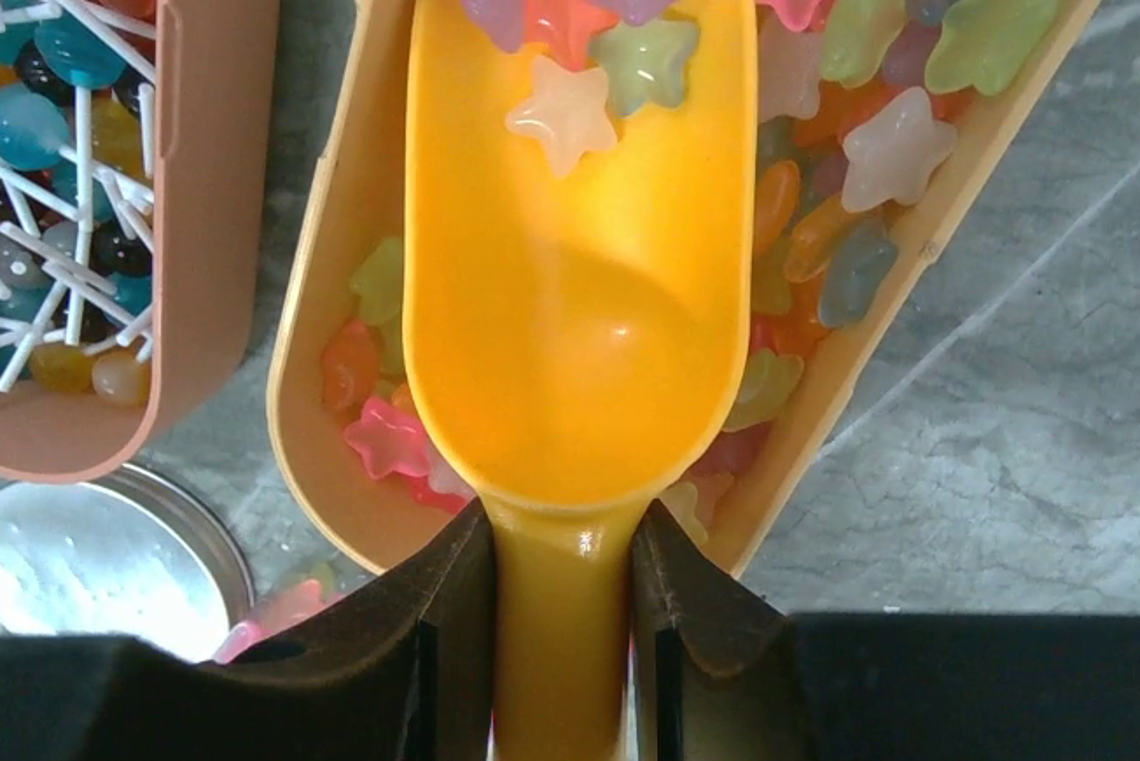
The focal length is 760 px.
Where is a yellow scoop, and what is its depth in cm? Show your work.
Pixel: (574, 315)
Edges: (422, 416), (721, 421)
Size in pixels = √((721 - 422)² + (421 - 416)²) = 299 px
Real size ≈ 5.0 cm
Depth = focal length · real size / size in pixels = 760 · 5.0 / 299 = 12.7 cm
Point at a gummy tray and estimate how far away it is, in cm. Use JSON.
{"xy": [34, 436], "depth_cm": 17.7}
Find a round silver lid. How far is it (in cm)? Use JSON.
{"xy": [105, 555], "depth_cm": 22.0}
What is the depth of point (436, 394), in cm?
13.0
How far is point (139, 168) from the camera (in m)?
0.158
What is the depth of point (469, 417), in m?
0.130
